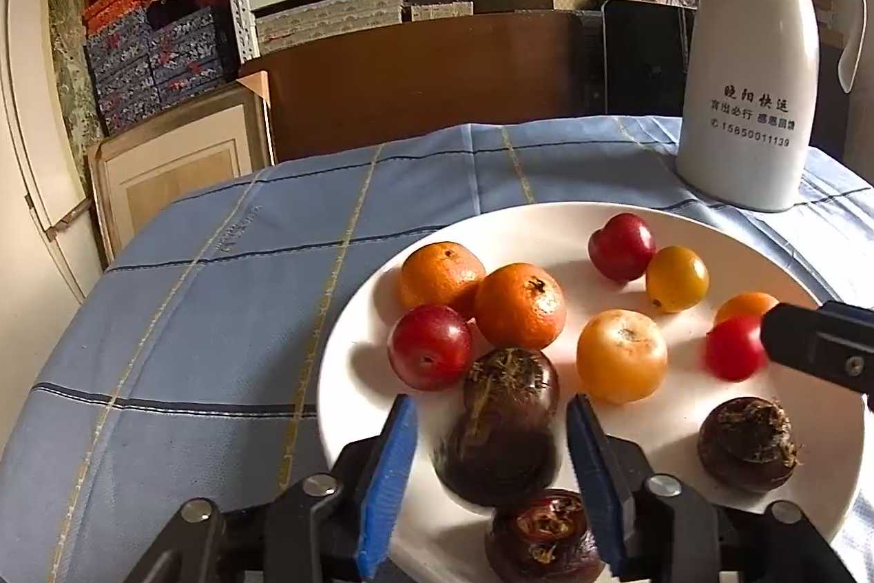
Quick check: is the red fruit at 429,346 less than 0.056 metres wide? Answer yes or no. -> Yes.
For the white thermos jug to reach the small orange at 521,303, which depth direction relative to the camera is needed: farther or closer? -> Closer.
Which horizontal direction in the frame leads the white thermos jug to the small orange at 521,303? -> Left.
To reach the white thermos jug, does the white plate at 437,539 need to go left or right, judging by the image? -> Right.
